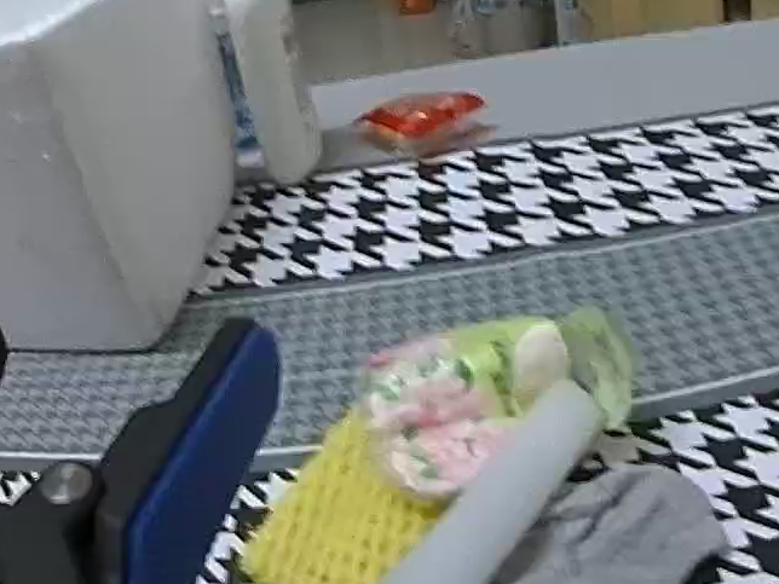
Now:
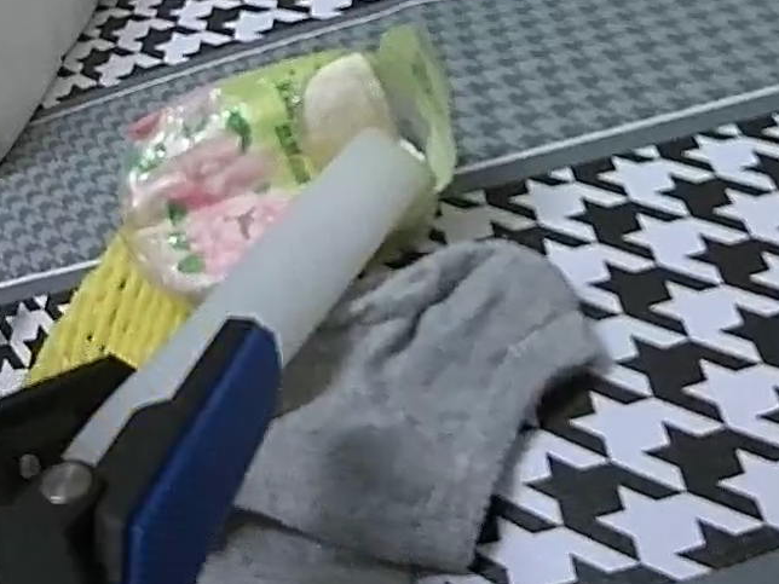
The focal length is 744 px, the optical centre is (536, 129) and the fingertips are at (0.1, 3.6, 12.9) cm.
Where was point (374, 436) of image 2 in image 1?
out of view
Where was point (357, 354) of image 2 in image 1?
[557, 541]
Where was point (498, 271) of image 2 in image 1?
[658, 487]
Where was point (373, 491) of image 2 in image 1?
out of view
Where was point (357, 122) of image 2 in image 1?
[551, 375]
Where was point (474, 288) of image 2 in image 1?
[641, 498]
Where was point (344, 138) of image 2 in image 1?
[541, 386]
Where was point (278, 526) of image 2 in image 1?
out of view
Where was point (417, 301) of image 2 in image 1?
[599, 506]
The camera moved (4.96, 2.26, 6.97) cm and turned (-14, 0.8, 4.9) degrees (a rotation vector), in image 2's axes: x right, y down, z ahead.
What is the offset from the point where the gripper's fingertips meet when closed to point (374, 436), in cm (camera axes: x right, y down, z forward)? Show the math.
Same point in image 1: out of view, so can't triangulate
Estimated depth ~ 13.2 cm
Right of the camera ~ -3.1 cm
Down from the camera ~ 5.9 cm
From the fingertips = (right, down, depth) - fingertips = (-3.1, 5.9, 13.2) - (0.1, 3.6, 12.9) = (-3.2, 2.3, 0.3) cm
Between the fingers? no
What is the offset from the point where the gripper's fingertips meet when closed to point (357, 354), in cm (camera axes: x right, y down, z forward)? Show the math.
Same point in image 1: (557, 541)
Lens distortion: too large to triangulate
Estimated depth ~ 14.8 cm
Right of the camera ~ -3.8 cm
Down from the camera ~ 4.7 cm
From the fingertips = (right, down, depth) - fingertips = (-3.8, 4.7, 14.8) - (0.1, 3.6, 12.9) = (-3.9, 1.1, 1.9) cm
Between the fingers? no
